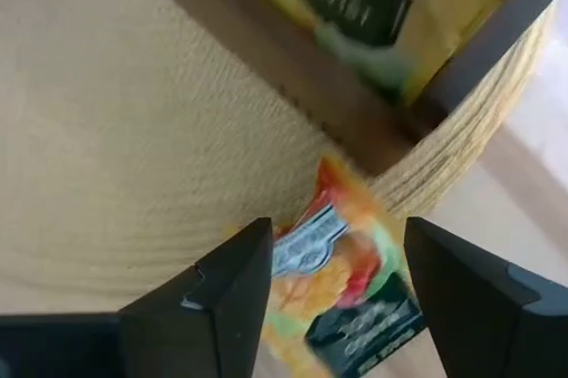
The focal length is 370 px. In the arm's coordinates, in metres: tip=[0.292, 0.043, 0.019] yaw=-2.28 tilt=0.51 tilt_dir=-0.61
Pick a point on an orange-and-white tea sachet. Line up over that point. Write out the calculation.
Orange-and-white tea sachet: pixel (336, 269)
Going straight down, the gripper lands at: (346, 237)
Offset right in the picture ≈ -0.003 m
Offset up in the picture ≈ -0.010 m
Picture right, in the arm's axes = (cos(yaw), sin(yaw)) = (cos(-2.28), sin(-2.28)) = (-0.651, -0.759)
Picture up, in the arm's axes = (-sin(yaw), cos(yaw)) = (0.759, -0.651)
Move = offset right * picture right + offset up * picture up = -0.003 * (-0.651, -0.759) + (-0.010) * (0.759, -0.651) = (-0.006, 0.009) m
Goal = tip + move = (0.292, 0.043) + (-0.006, 0.009) = (0.286, 0.052) m
Distance to move = sqrt((-0.006)^2 + 0.009^2) = 0.011 m
Lined up before moving (within 0.02 m)? 0.011 < 0.02, so yes
